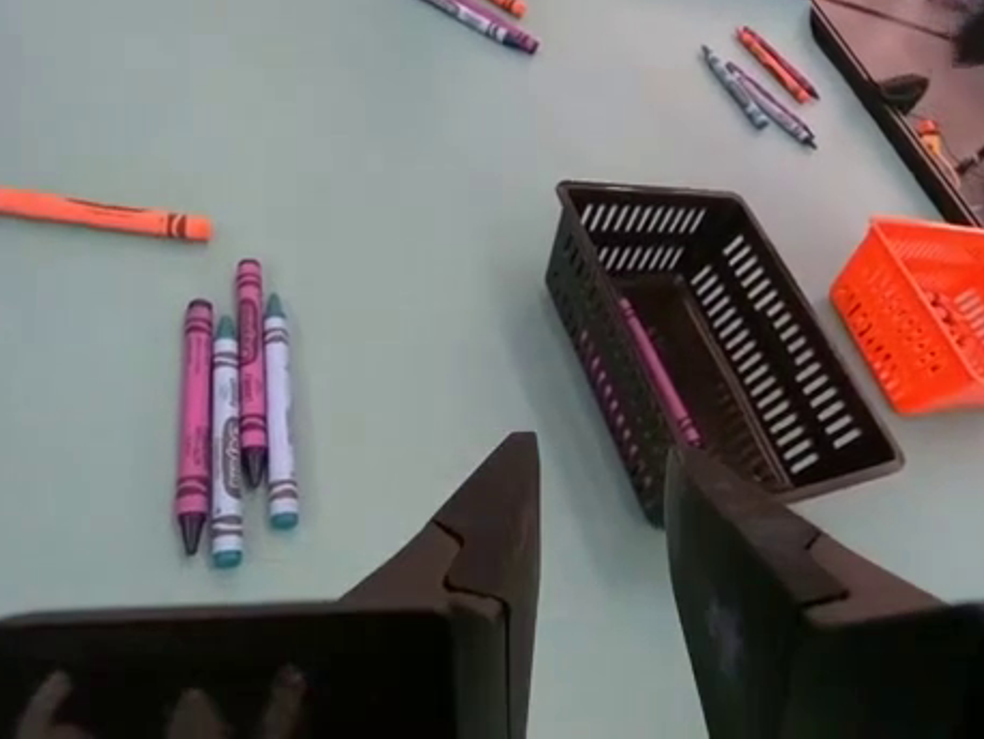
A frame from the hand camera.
1. Relative to where the orange crayon @ [37, 205] is, is the black basket @ [662, 248] farther from the lens or closer to it?
A. closer
B. farther
B
2. which is farther from the gripper fingertips, the purple crayon @ [248, 269] or the pale crayon @ [282, 488]?
A. the purple crayon
B. the pale crayon
A
3. To put the pale crayon @ [282, 488] where the black basket @ [662, 248] is, should it go right or left in the photo?
A. left
B. right
B
4. Horizontally in the photo, is the path from the orange crayon @ [37, 205] to the pale crayon @ [282, 488] to the right or to the left?
A. left
B. right
B
